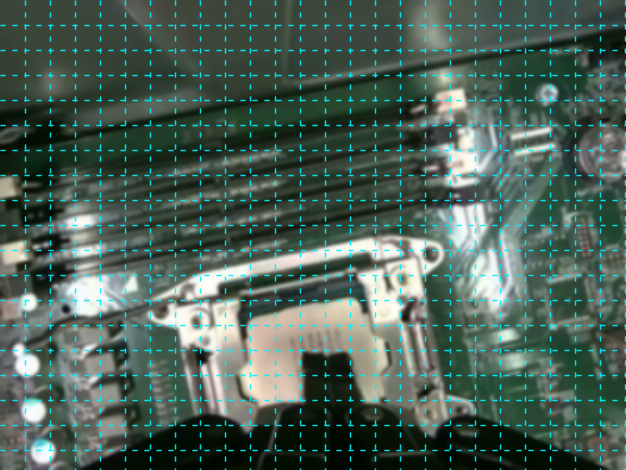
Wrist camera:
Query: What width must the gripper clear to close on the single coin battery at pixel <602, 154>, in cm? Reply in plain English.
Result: That'd be about 2.3 cm.
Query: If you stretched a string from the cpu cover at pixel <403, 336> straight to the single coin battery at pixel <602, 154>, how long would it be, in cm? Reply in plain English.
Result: About 9.3 cm apart.
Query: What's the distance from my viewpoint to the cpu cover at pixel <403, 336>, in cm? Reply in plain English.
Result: Roughly 17.9 cm from the viewpoint.
